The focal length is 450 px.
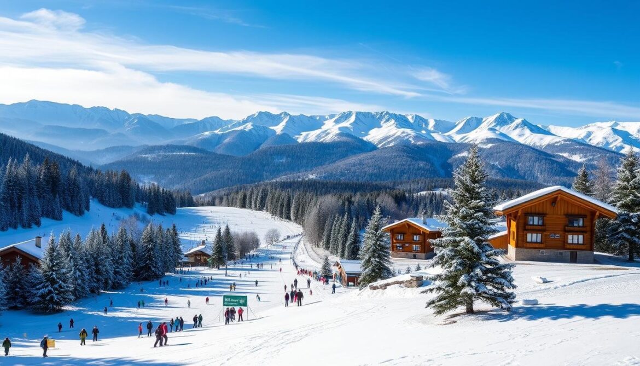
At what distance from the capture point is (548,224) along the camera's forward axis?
31734mm

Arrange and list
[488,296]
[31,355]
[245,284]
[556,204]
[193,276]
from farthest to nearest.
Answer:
[193,276]
[245,284]
[556,204]
[31,355]
[488,296]

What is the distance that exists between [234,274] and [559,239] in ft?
150

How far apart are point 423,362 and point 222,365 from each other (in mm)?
7514

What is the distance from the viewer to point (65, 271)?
41.7 m

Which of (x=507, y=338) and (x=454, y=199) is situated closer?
(x=507, y=338)

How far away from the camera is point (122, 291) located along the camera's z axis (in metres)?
51.2

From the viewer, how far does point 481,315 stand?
1827 cm

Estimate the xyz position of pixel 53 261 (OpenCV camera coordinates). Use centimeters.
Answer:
(-2443, 723, 4119)

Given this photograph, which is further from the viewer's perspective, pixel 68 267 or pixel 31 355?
pixel 68 267

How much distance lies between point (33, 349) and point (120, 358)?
8.44 meters

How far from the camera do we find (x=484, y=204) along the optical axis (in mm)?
17859

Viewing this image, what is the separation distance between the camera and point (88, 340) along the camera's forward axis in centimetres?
2956

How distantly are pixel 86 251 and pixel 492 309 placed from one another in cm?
4320

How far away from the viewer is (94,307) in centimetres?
4228

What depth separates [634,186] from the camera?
31516 millimetres

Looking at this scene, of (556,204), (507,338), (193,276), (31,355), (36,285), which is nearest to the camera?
(507,338)

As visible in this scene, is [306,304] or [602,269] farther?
[306,304]

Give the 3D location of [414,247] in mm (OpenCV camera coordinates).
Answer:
(13268, 9076, 63094)

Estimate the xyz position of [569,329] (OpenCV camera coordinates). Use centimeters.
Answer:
(817, 481, 1471)

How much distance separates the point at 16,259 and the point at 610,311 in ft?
167

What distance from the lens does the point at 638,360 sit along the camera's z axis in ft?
36.9

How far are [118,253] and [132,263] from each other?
21.8ft
